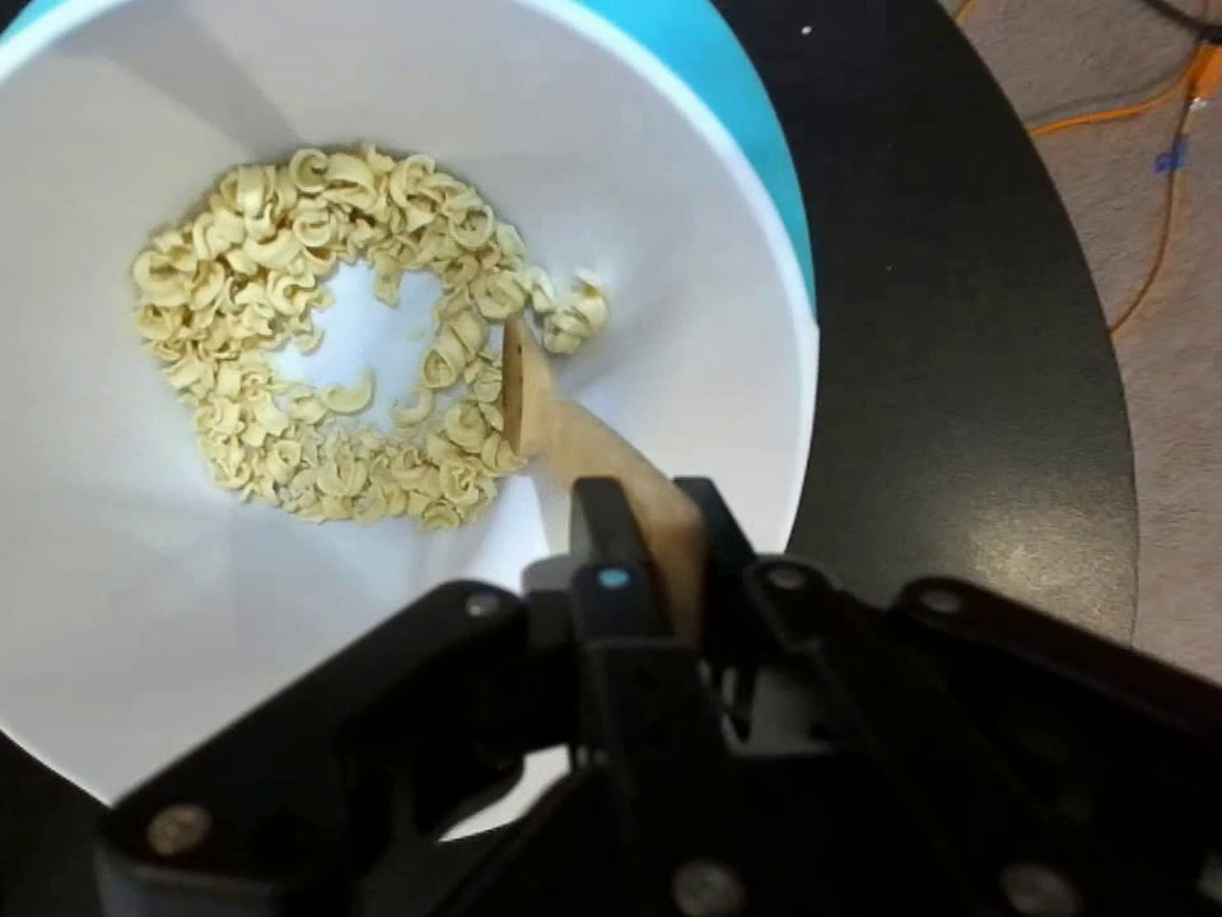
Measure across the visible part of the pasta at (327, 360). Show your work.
True size ≈ 17.5 cm
Edges: (237, 493), (454, 176)
Apparent size = √((454 - 237)² + (493 - 176)²) = 384 px
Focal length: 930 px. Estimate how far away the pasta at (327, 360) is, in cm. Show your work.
Distance from the camera = focal length × true size / apparent size = 930 × 17.5 / 384 = 42.4 cm
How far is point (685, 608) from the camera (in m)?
0.145
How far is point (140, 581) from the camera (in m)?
0.382
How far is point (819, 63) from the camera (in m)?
0.389
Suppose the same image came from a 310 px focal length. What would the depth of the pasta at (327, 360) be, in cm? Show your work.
Distance from the camera = focal length × true size / apparent size = 310 × 17.5 / 384 = 14.1 cm
